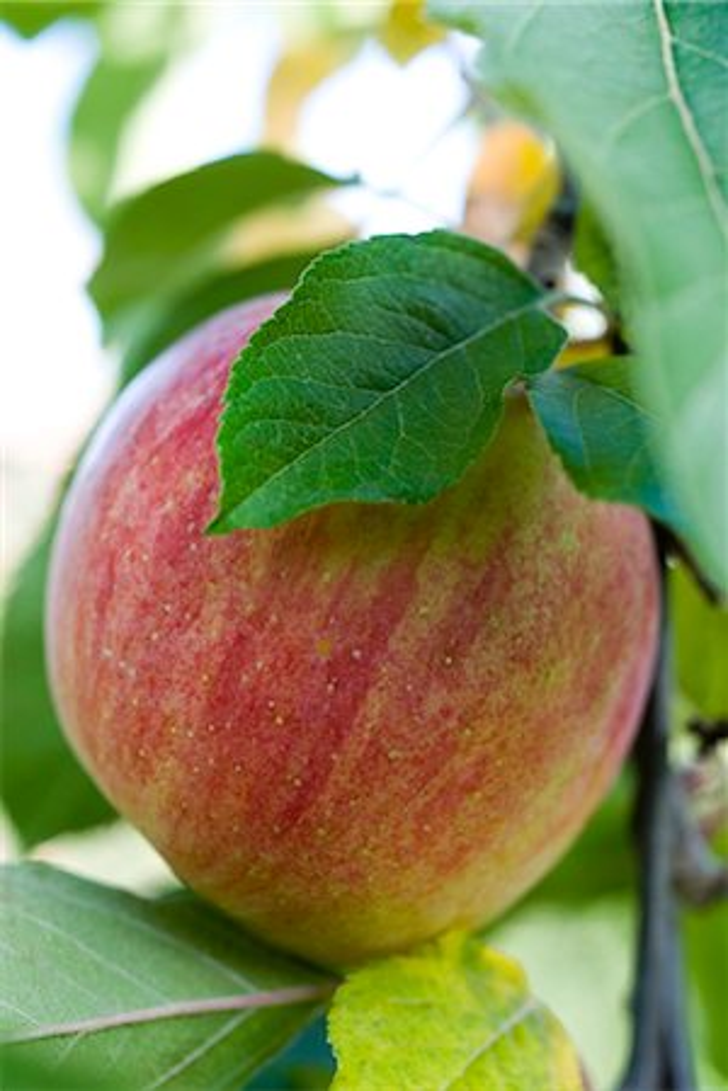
Operator: please estimate depth for the ripening apple seen at (345, 672)
Report lengths in centimeters.
Robot: 31.8 centimetres
Operator: How do the yellowing leaf seen at (510, 185) and the apple tree leaf seen at (377, 377) compare, which is closer to the camera?
Robot: the apple tree leaf
Operator: 40 centimetres — is pixel (700, 454) closer than that to the camera?
Robot: yep
Operator: Depth estimate for pixel (496, 578), please. Report lengths in centimeters.
Robot: 32.2 centimetres
